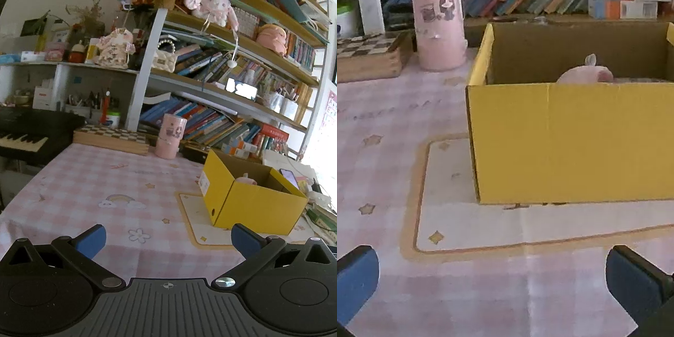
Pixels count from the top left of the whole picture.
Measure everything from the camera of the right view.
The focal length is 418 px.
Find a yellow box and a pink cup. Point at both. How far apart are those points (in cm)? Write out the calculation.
Yellow box: at (603, 139), depth ≈ 34.5 cm
Pink cup: at (437, 22), depth ≈ 67.8 cm
Offset across the image ≈ 27.9 cm
Depth offset = 67.8 - 34.5 = 33.3 cm
Straight-line distance = √(offset across the image² + depth offset²) = √(27.9² + 33.3²) = 43.4 cm
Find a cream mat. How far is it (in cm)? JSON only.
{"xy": [617, 217], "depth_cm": 36.4}
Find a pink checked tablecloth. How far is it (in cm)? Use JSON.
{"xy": [338, 150], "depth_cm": 50.3}
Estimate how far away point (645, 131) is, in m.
0.337
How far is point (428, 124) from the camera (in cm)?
54.3
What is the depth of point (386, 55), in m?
0.693
